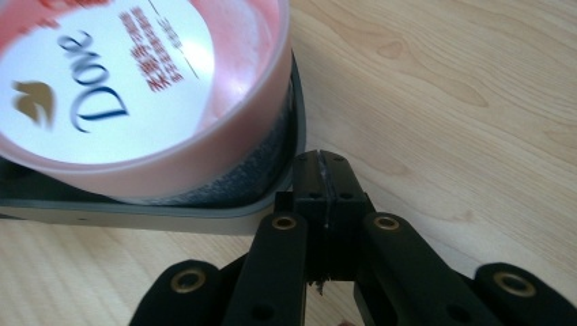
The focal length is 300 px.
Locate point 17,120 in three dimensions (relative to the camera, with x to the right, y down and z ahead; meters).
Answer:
(-0.065, -0.010, 0.071)

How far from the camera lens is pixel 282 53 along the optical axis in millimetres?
77

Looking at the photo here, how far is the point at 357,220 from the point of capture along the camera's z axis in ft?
0.25

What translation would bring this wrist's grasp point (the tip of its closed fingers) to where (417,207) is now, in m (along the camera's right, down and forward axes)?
(0.050, 0.014, 0.022)

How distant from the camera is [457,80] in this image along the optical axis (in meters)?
0.16

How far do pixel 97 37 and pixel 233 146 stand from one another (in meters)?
0.05

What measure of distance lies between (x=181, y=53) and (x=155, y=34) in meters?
0.01

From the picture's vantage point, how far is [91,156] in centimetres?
6.6

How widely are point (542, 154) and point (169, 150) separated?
0.17 metres

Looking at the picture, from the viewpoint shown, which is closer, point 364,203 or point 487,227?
point 364,203

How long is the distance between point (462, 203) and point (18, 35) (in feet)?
0.56

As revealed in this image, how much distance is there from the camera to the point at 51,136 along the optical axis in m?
0.07

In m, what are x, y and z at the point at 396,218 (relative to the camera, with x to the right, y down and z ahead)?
(0.028, 0.014, 0.075)

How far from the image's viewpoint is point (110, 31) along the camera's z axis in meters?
0.08

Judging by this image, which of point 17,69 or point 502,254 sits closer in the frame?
point 17,69

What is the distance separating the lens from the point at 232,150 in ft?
0.26

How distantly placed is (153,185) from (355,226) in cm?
5.3

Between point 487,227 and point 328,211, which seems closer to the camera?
point 328,211

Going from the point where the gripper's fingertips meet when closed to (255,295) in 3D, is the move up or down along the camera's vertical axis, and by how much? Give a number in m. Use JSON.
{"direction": "down", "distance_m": 0.016}

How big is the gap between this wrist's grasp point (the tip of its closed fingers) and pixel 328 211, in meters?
0.04

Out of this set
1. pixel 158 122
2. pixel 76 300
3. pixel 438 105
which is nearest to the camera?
pixel 158 122

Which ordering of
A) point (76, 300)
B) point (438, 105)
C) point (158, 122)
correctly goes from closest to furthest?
point (158, 122) < point (76, 300) < point (438, 105)

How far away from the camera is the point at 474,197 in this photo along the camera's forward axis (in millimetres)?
136

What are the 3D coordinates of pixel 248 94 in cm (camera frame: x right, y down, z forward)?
(-0.9, -1.6, 7.1)

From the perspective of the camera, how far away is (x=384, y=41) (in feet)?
0.55

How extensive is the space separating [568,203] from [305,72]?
0.454 feet

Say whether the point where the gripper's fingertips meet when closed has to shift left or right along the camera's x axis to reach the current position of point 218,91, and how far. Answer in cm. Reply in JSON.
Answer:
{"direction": "left", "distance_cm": 2.5}
